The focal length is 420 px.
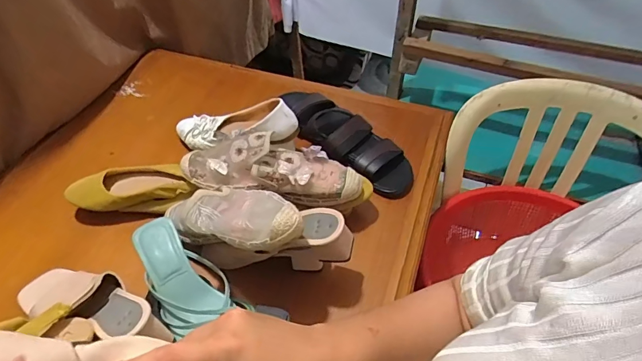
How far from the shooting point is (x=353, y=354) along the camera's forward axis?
12.37 inches

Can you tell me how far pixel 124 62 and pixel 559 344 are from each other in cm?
105.3

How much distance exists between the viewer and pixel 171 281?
56.1 centimetres

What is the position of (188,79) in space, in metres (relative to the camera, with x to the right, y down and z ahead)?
(-0.322, -0.245, 1.010)

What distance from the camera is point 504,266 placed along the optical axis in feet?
1.130

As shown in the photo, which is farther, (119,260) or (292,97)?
(292,97)

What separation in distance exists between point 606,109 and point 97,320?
0.923 metres

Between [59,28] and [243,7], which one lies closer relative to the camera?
[59,28]

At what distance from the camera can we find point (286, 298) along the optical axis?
2.028 ft

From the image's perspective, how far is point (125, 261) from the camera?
67.5 centimetres

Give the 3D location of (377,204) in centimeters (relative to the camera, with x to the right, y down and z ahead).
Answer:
(10.1, 4.4, 74.4)

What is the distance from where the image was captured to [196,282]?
57.3 cm

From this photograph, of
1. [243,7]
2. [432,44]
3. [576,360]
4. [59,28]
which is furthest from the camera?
[243,7]

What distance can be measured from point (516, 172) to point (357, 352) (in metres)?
0.810

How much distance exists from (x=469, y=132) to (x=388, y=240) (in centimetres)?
33.3

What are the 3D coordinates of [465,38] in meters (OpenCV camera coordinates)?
(0.362, -0.357, 1.047)

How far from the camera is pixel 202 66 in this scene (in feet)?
3.348

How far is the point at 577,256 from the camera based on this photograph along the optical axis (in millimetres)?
252

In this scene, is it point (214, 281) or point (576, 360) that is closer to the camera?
point (576, 360)

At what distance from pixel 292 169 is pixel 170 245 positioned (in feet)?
0.681

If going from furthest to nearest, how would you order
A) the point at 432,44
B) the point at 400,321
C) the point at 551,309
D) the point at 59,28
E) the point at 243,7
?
1. the point at 243,7
2. the point at 432,44
3. the point at 59,28
4. the point at 400,321
5. the point at 551,309

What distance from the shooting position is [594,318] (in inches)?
8.79

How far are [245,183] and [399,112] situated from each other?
398 mm
